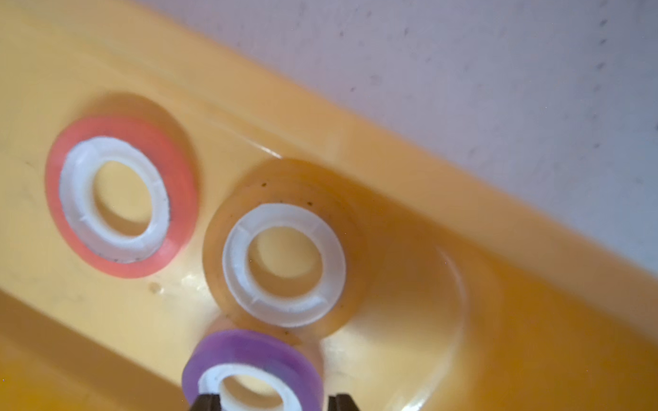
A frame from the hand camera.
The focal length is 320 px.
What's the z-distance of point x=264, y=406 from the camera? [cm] 11.3 cm from the camera.
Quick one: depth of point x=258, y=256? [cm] 10.5 cm, roughly.
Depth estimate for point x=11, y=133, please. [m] 0.101 m or so.
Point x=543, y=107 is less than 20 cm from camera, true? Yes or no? Yes
